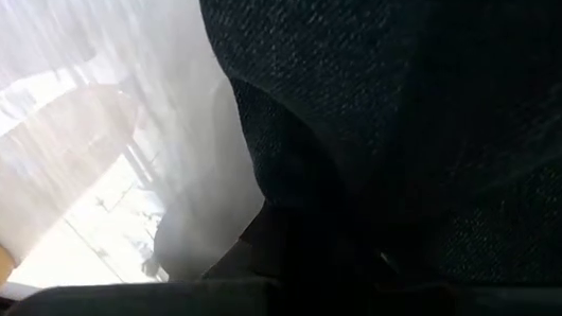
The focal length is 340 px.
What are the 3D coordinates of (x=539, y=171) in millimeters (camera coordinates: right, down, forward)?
(66, 3, 88)

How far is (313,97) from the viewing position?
0.086 meters

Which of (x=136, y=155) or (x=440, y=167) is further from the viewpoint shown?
(x=136, y=155)

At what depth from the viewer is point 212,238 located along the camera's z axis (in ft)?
0.503

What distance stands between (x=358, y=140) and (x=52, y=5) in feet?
0.302

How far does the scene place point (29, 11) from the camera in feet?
0.312

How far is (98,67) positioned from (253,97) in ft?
0.167

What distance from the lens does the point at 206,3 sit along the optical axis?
81mm

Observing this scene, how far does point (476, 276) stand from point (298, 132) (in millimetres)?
71

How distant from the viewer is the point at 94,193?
153 millimetres

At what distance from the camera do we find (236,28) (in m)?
0.082

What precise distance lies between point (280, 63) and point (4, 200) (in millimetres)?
185

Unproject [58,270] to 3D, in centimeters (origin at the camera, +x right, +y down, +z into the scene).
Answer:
(-15.3, 7.8, 23.2)

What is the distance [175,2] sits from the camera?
8.4cm

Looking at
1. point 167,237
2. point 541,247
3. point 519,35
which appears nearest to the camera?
point 519,35

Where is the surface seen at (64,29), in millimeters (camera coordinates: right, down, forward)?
(-63, -37, 97)

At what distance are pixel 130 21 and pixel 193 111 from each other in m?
0.030

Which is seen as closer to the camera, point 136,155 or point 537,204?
point 537,204

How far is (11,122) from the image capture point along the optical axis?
0.133 metres

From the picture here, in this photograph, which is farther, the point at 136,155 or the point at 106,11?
the point at 136,155

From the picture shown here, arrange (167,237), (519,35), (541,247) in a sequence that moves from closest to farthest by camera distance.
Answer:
(519,35)
(541,247)
(167,237)

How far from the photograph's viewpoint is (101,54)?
10.0cm

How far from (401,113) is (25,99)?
12.8 cm
